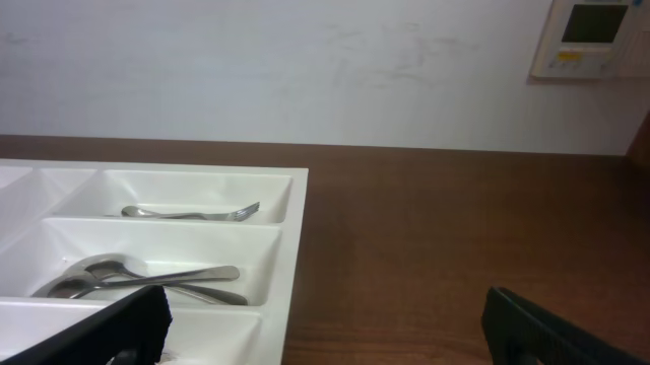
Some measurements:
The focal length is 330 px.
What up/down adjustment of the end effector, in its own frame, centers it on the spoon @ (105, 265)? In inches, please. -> 5.5 down
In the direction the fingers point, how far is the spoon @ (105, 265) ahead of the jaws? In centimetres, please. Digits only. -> 18.7
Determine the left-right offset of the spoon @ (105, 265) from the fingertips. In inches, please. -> 8.5 left
